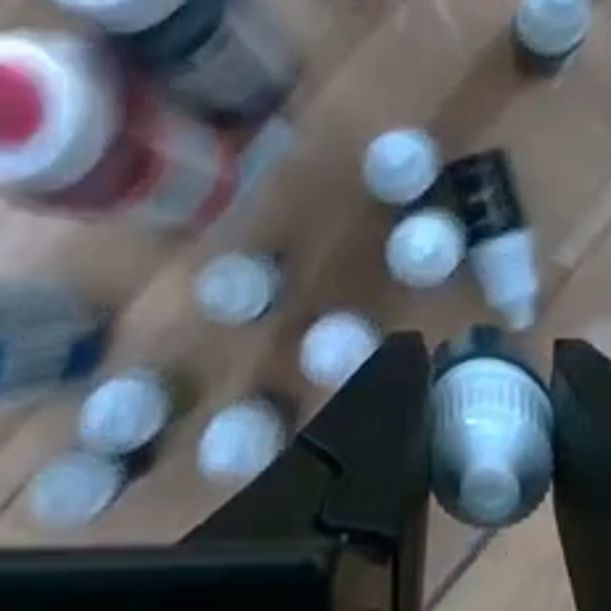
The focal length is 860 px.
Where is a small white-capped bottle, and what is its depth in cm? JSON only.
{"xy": [345, 337], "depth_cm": 20.7}
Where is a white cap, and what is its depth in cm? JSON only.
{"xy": [403, 157], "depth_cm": 22.6}
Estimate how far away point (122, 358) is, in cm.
25.1
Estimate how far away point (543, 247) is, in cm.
24.7
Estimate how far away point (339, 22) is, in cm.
25.3
